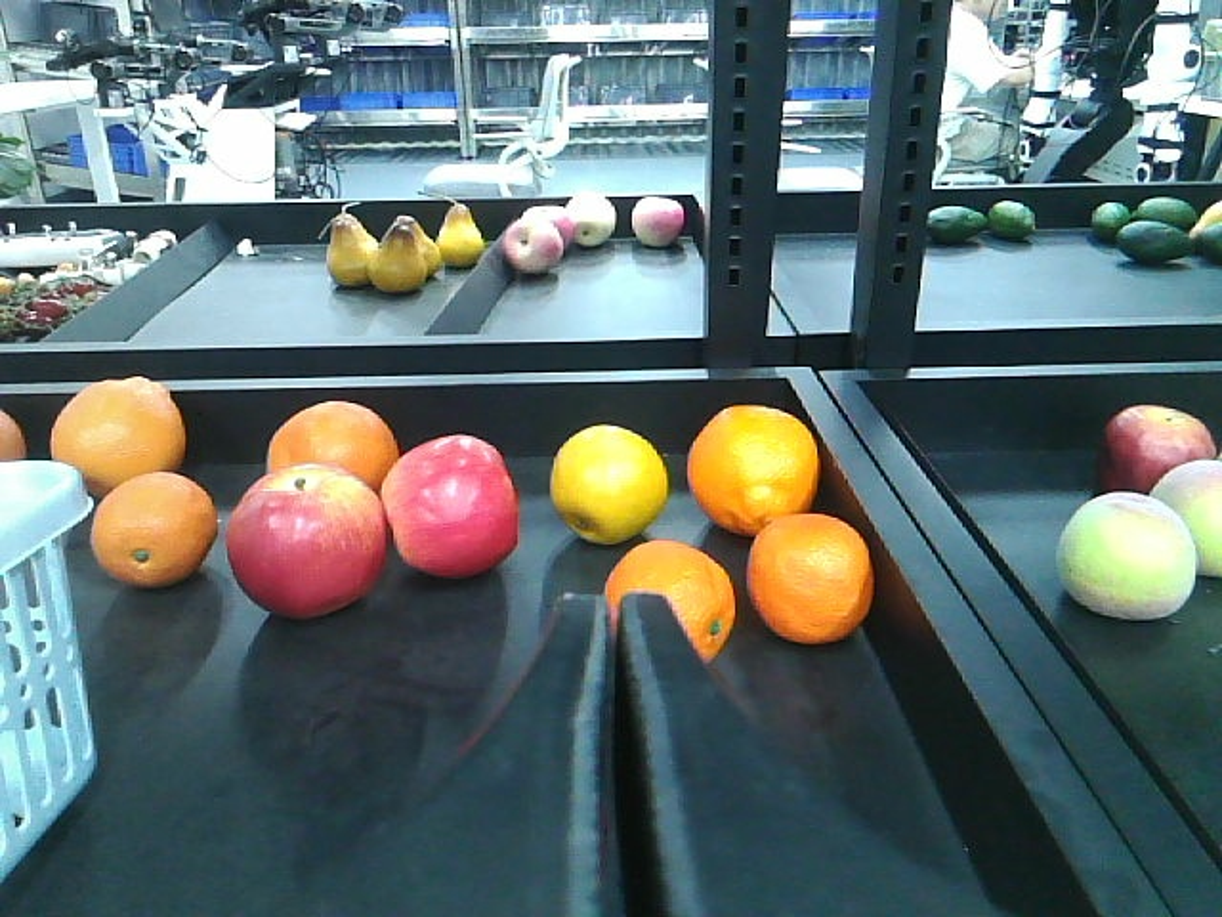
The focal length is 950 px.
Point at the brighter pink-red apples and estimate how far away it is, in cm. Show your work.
Position in the image: (306, 539)
Opposite edges: (226, 541), (386, 541)
Apparent span = 386 − 226 = 160 px
Physical span ≈ 9.3 cm
Distance from the camera = focal length × physical span ÷ apparent span = 950 × 9.3 ÷ 160 = 55.2 cm
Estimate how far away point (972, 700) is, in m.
0.42
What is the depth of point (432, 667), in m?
0.55
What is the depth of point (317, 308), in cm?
122.3
